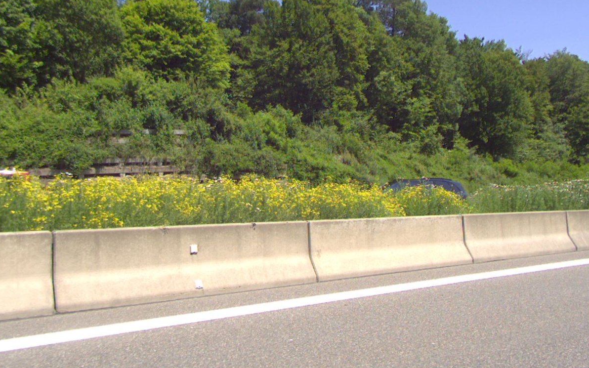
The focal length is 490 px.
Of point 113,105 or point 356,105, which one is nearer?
point 113,105

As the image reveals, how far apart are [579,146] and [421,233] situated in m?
77.4

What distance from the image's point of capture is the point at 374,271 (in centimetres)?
758

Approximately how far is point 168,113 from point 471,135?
139 feet

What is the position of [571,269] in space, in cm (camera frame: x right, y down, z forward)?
(438, 131, 829)

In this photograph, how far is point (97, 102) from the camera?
92.5 feet

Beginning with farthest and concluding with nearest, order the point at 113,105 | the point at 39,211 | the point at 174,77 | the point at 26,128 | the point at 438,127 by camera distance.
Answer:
the point at 438,127
the point at 174,77
the point at 113,105
the point at 26,128
the point at 39,211

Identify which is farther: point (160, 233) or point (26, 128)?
point (26, 128)

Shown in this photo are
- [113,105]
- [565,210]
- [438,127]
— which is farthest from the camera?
[438,127]

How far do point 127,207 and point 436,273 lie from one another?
4.61m

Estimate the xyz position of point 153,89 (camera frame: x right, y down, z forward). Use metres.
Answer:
(-9.20, -5.93, 30.87)

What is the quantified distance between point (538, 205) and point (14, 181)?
11.3m

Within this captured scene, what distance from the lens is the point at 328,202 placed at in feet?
25.2

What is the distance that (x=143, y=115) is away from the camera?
29.6 metres

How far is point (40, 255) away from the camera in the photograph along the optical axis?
16.2ft

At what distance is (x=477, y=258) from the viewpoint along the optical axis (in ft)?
29.8

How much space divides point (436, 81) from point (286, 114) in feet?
84.9

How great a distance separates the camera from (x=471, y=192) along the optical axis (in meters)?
12.1

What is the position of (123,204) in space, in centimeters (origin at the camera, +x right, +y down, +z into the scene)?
(-223, 25, 615)

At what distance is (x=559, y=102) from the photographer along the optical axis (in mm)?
80010

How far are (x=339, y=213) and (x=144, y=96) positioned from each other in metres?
25.4

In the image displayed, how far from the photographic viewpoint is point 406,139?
49825 millimetres

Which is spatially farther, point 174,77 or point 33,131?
point 174,77
